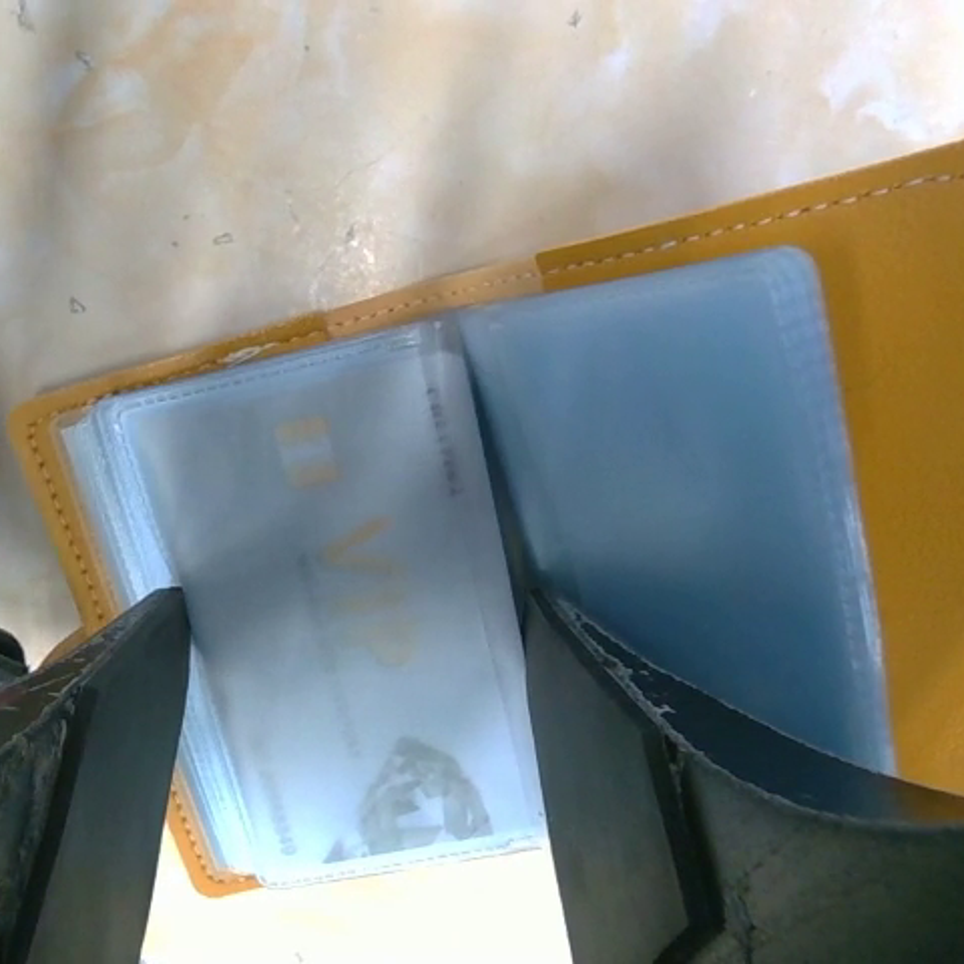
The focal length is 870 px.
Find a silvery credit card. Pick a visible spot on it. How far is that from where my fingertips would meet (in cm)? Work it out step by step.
Where the fingertips would meet: pixel (357, 608), depth ≈ 14.9 cm
Silvery credit card: pixel (288, 497), depth ≈ 14.3 cm
Ahead = object depth - fingertip depth = 14.3 - 14.9 = -0.6 cm
Right of the fingertips ≈ -1.1 cm
Down from the fingertips ≈ -1.9 cm
Straight-line distance = √(ahead² + right² + down²) = √((-0.6)² + (-1.1)² + (-1.9)²) = 2.3 cm
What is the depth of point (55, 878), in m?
0.083
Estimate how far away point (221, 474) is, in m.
0.143
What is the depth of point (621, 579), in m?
0.132
